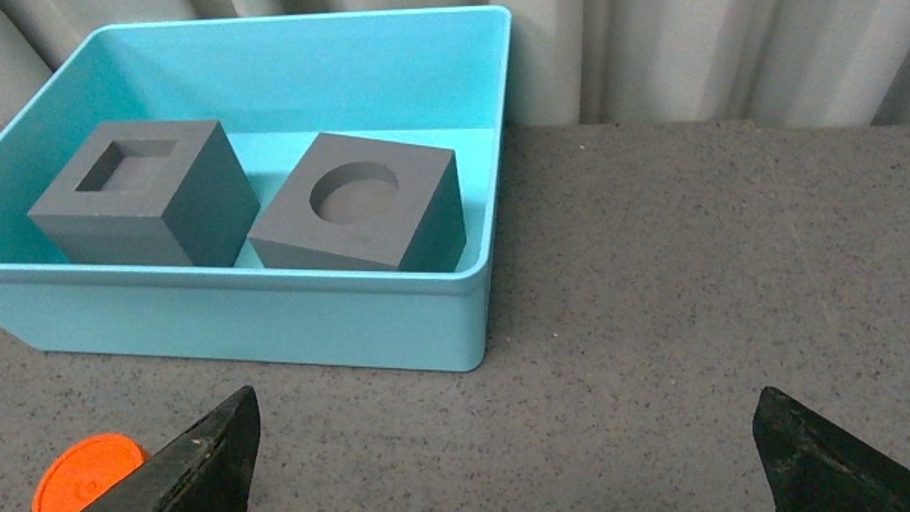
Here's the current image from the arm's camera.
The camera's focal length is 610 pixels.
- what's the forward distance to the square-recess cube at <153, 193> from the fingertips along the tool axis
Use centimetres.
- 24.9 cm ahead.
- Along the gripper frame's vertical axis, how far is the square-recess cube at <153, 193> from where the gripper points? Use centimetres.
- The gripper should go 6.8 cm down.
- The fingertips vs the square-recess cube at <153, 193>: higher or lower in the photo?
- In the photo, the fingertips appear lower than the square-recess cube at <153, 193>.
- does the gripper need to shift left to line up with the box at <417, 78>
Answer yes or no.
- yes
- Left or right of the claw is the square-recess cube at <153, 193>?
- Looks like left.
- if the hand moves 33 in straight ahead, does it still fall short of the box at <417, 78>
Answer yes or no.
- no
